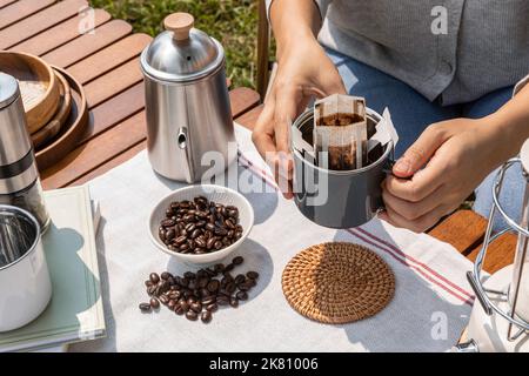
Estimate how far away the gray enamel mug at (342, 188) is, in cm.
96.0
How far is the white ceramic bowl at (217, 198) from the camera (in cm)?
117.1
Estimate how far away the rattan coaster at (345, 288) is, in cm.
109.7
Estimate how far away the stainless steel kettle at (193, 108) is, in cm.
121.8
